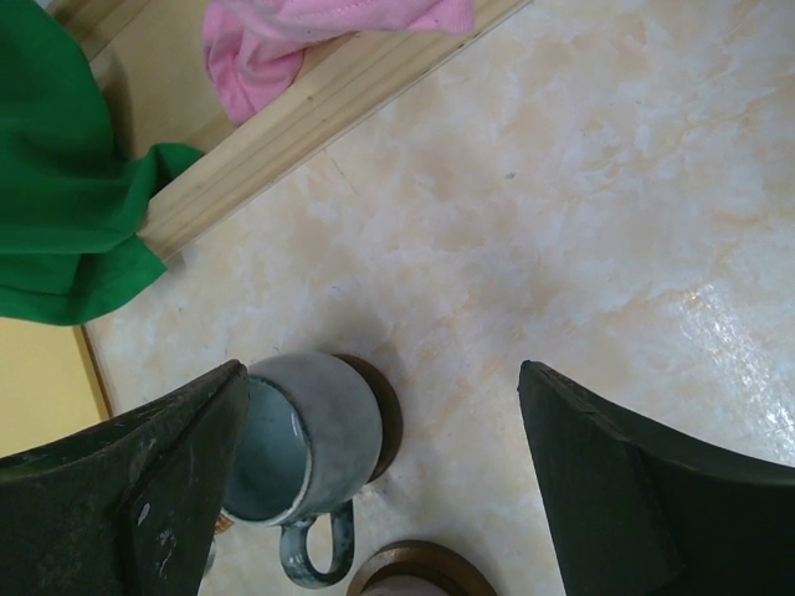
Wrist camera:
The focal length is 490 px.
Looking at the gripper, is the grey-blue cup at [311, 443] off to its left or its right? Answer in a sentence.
In the photo, the grey-blue cup at [311, 443] is found to the left of the gripper.
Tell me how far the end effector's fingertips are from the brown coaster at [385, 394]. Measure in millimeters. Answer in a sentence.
The distance separating the brown coaster at [385, 394] from the fingertips is 176 mm.
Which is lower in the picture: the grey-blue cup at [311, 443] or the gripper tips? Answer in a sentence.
The grey-blue cup at [311, 443] is lower in the picture.
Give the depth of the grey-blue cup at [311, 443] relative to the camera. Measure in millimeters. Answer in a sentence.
From the lens, the grey-blue cup at [311, 443] is about 238 mm away.
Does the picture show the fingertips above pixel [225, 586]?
Yes.
